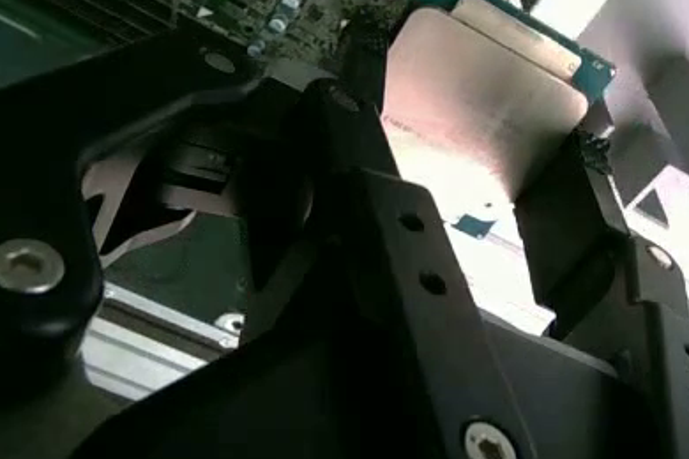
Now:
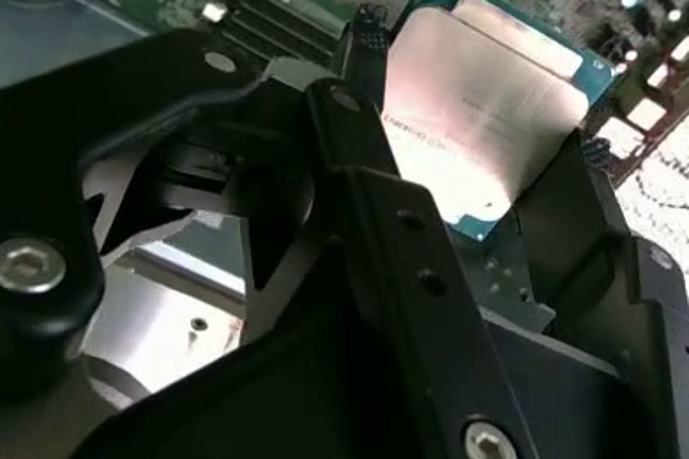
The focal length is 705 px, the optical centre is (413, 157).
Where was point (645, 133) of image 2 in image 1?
hidden
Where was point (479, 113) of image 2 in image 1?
moved
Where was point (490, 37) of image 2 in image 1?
moved
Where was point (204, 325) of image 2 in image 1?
hidden
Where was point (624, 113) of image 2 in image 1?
hidden
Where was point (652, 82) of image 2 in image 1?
hidden
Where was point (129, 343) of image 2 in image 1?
out of view
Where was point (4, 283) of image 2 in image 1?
on the gripper
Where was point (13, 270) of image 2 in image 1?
on the gripper
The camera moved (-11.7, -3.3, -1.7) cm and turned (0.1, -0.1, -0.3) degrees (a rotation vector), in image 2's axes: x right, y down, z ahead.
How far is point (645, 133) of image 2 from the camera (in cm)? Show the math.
Same point in image 1: hidden, so can't triangulate
Depth: about 36.3 cm
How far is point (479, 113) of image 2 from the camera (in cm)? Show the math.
Same point in image 1: it moved, so can't triangulate
Depth: about 14.4 cm
